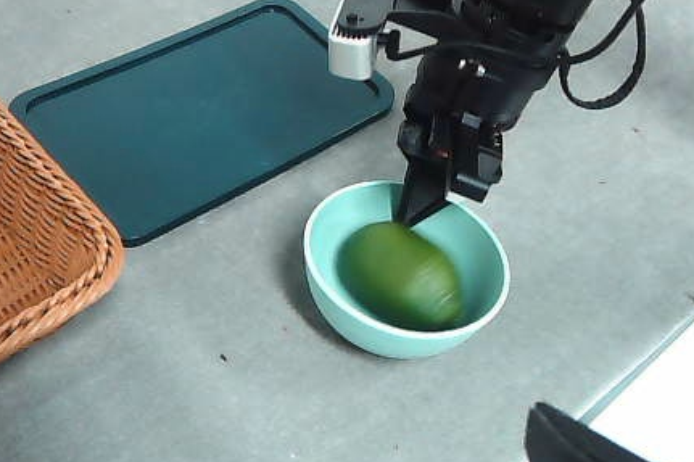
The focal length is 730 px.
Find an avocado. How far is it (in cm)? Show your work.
Position in the image: (401, 276)
Edges: (343, 246), (461, 310)
Span in the image = sqrt((461 - 343)^2 + (310 - 246)^2) = 134 px
Physical span: about 7.9 cm
Distance from the camera = focal length * physical span / span in the image = 730 * 7.9 / 134 = 43.0 cm
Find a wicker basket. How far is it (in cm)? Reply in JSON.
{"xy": [41, 269], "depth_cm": 45.1}
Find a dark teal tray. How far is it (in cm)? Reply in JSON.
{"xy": [202, 107], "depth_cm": 56.1}
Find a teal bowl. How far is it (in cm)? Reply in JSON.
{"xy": [477, 325], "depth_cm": 39.9}
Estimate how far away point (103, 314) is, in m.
0.450
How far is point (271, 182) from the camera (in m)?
0.525
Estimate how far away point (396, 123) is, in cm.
57.3
